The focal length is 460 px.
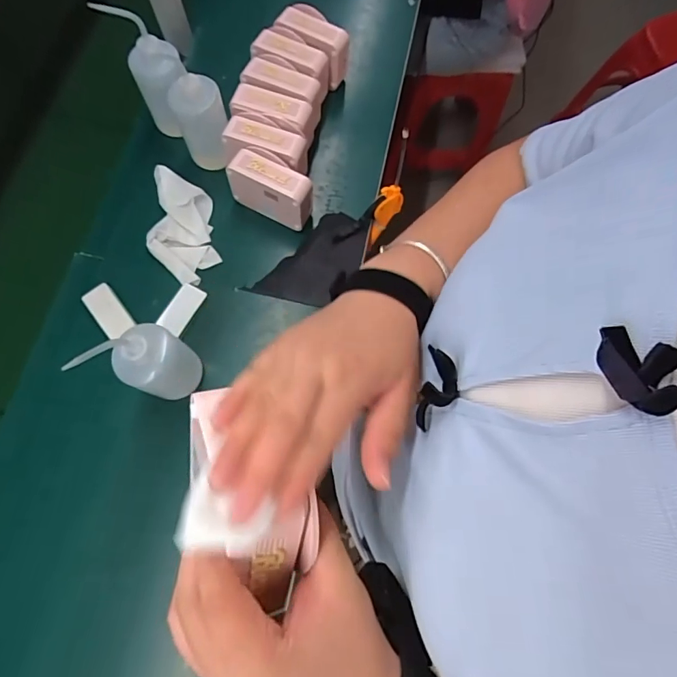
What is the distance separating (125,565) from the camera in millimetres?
633

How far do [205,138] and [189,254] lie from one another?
186 millimetres

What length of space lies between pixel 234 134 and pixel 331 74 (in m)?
0.221

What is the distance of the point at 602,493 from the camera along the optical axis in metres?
0.206

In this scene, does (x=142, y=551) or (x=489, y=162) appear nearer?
(x=489, y=162)

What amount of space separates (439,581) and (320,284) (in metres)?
0.490

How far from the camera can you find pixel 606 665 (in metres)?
0.191

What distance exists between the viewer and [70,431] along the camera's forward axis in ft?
2.131

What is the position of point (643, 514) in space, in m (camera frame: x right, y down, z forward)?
(0.121, 0.068, 0.195)

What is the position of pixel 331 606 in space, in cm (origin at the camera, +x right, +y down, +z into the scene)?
(-0.4, 13.8, 25.7)

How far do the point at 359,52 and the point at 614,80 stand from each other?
1.058 meters

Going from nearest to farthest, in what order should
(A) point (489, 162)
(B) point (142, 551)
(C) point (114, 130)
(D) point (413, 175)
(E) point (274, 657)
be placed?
1. (E) point (274, 657)
2. (A) point (489, 162)
3. (B) point (142, 551)
4. (C) point (114, 130)
5. (D) point (413, 175)

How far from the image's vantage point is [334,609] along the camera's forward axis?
0.257 m

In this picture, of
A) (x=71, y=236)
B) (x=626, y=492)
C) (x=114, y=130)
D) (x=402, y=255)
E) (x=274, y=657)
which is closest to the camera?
(x=626, y=492)

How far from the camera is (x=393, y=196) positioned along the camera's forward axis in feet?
2.305

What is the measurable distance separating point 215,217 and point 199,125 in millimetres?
142

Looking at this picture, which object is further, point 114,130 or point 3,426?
point 114,130

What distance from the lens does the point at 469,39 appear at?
3.249 ft

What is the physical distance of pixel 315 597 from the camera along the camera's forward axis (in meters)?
0.258

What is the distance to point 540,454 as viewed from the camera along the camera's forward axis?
0.743 feet

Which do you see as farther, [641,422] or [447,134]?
[447,134]

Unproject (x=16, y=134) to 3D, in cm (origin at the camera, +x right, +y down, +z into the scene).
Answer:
(-54.9, -35.0, 73.3)

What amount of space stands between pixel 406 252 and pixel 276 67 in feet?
1.713
